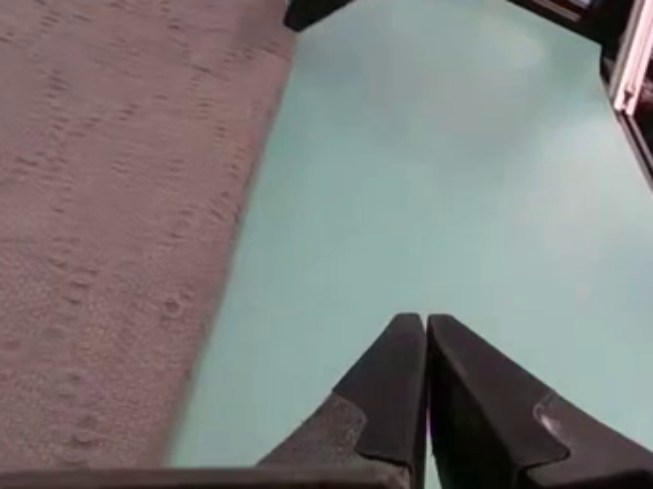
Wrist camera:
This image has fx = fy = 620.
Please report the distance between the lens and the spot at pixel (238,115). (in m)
approximately 0.295 metres
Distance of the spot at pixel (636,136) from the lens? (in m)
approximately 0.476 metres
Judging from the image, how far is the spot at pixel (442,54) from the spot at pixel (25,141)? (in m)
approximately 0.301 metres
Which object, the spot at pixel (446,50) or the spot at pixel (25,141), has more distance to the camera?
the spot at pixel (446,50)
